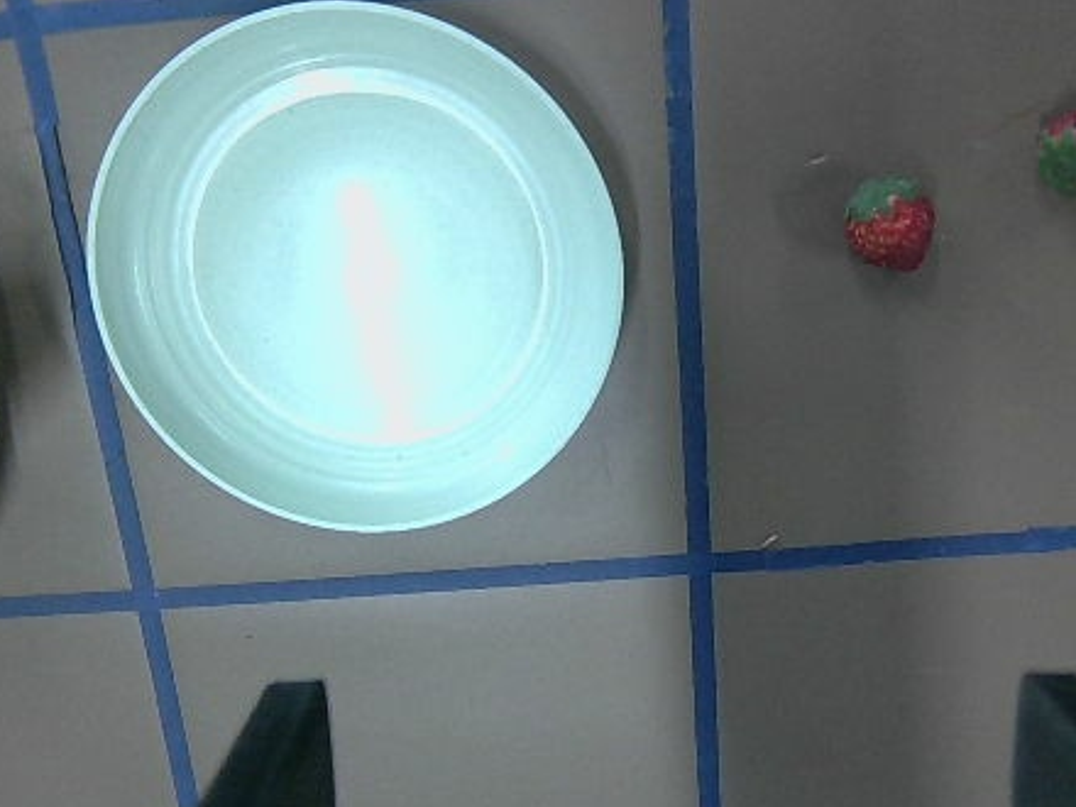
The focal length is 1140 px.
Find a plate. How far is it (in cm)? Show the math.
Pixel: (355, 262)
Edge pixels: (89, 266), (622, 266)
Span in pixels = 622 − 89 = 533 px
True span ≈ 19.7 cm
Distance from the camera = focal length × true span / span in pixels = 1140 × 19.7 / 533 = 42.1 cm
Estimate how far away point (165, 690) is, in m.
0.507
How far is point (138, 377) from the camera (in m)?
0.436
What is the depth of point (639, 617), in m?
0.492
